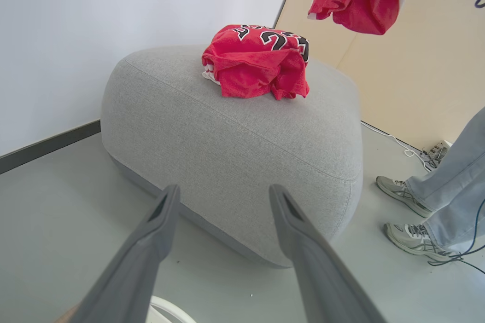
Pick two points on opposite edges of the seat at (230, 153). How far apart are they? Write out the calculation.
True span ~ 52.3 cm
Endpoints: (101, 134), (362, 173)
Span in the image = sqrt((362 - 101)**2 + (173 - 134)**2) = 264 px
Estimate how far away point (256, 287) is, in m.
0.490
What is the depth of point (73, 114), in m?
0.607
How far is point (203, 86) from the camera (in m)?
0.389
